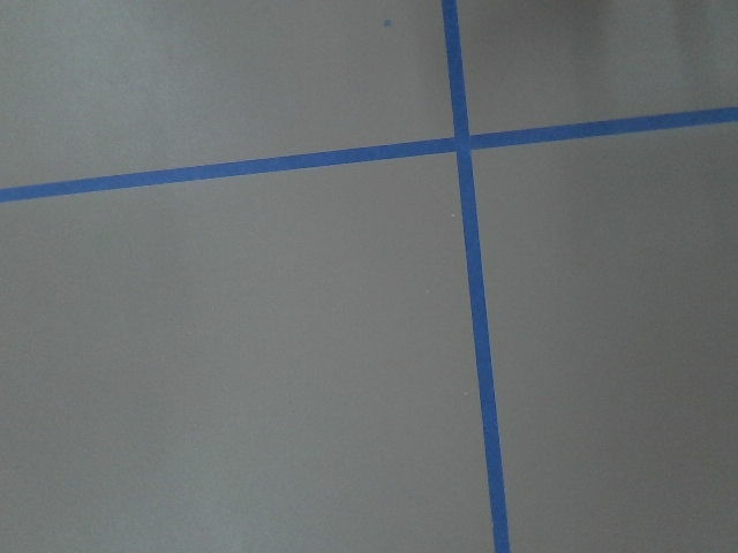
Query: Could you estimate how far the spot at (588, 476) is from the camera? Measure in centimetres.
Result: 35 centimeters
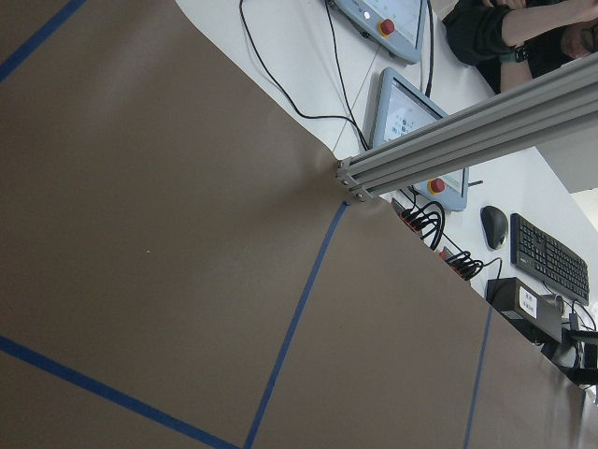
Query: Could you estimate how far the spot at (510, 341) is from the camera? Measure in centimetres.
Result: 84 centimeters
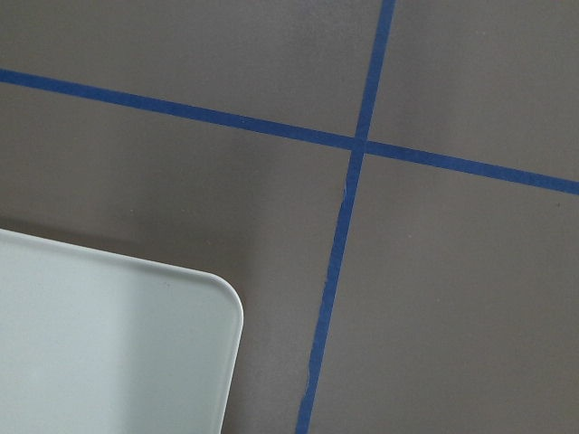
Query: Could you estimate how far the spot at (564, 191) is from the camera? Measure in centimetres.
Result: 33 centimeters
